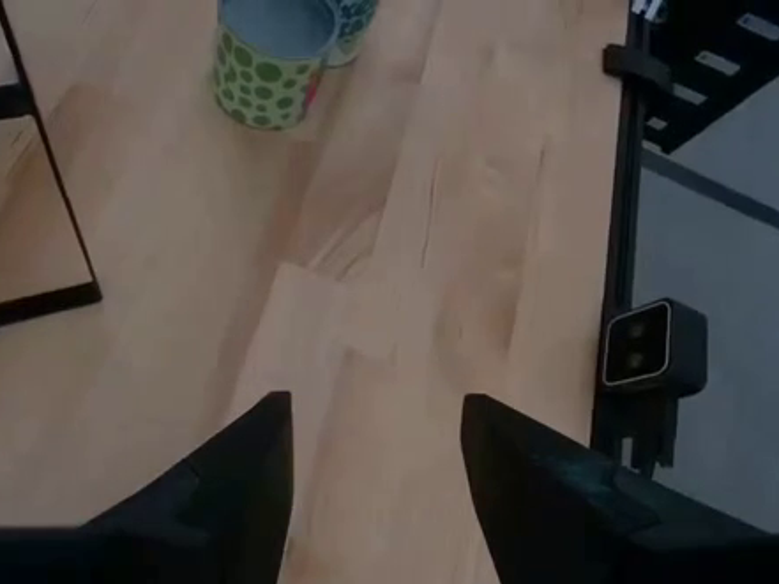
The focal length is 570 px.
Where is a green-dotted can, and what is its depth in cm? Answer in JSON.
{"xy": [278, 34], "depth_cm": 29.1}
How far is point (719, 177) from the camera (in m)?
1.698
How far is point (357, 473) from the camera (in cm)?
28.1
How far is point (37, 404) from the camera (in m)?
0.254
